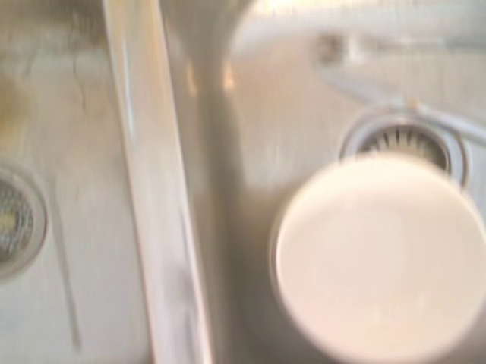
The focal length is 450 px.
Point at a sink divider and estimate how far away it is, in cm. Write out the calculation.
Pixel: (159, 189)
Edge pixels: (130, 185), (185, 177)
Apparent size = √((185 − 130)² + (185 − 177)²) = 56 px
Physical size ≈ 2.7 cm
Depth = focal length × physical size ÷ apparent size = 450 × 2.7 ÷ 56 = 21.7 cm
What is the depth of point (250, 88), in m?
0.41
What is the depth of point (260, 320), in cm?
40.3
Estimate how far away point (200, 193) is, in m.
0.40
